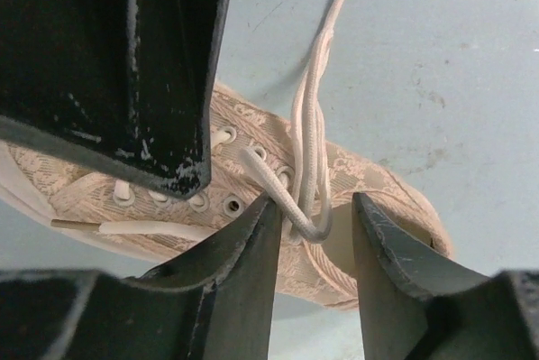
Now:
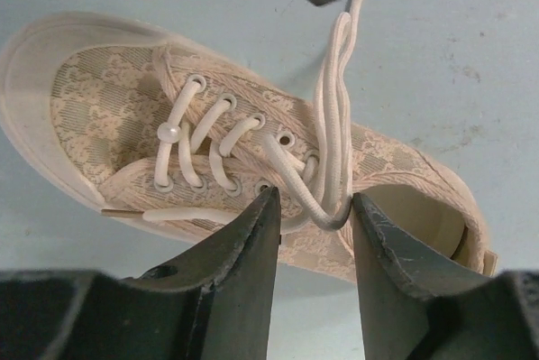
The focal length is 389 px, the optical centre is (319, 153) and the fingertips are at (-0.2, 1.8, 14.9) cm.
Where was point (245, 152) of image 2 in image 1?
[215, 166]
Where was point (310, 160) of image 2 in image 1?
[282, 177]
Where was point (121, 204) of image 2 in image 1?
[74, 217]
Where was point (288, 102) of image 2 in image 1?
[261, 116]
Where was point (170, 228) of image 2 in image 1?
[128, 245]
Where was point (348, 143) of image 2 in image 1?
[324, 159]
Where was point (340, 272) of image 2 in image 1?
[307, 294]
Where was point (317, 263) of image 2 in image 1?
[284, 284]
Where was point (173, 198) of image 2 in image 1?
[133, 212]
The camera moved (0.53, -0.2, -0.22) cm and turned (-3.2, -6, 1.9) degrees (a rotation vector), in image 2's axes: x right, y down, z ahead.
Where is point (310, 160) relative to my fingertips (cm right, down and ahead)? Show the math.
Match in image 1: (282, 177)
Lens distortion: small
Corrected for the turn = (282, 177) rotated by (3.2, 6, -1.9) degrees = (323, 156)
Disparity in x = 323 - 310 = 13 px
Pixels from centre = 323 - 319 = 4 px
Depth = (focal length * move right - pixels from centre * move ahead) / disparity = (389 * 0.53 - 4 * (-0.22)) / 13 = (206.17 - (-0.88)) / 13 = 207.05 / 13 = 15.9 cm
Right of the camera = (x - centre x) * depth / focal length = (310 - 319) * 15.9 / 389 = -0.4 cm
Down from the camera = (y - centre y) * depth / focal length = (160 - 153) * 15.9 / 389 = 0.3 cm
Offset = (right, down, depth) - fingertips = (-0.4, 0.3, 15.9) - (-0.2, 1.8, 14.9) = (-0.2, -1.5, 1.0) cm
Would closing now pinch that exact spot? no
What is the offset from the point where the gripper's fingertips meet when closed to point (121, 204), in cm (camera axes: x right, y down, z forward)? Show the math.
Match in image 1: (74, 217)
Lens distortion: small
Corrected for the turn = (74, 217) rotated by (3.2, 6, -1.9) degrees = (131, 199)
Disparity in x = 131 - 121 = 10 px
Pixels from centre = 131 - 319 = -188 px
Depth = (focal length * move right - pixels from centre * move ahead) / disparity = (389 * 0.53 - (-188) * (-0.22)) / 10 = (206.17 - 41.36) / 10 = 164.81 / 10 = 16.5 cm
Right of the camera = (x - centre x) * depth / focal length = (121 - 319) * 16.5 / 389 = -8.4 cm
Down from the camera = (y - centre y) * depth / focal length = (204 - 153) * 16.5 / 389 = 2.2 cm
Offset = (right, down, depth) - fingertips = (-8.4, 2.2, 16.5) - (-0.2, 1.8, 14.9) = (-8.2, 0.4, 1.6) cm
Would closing now pinch that exact spot? no
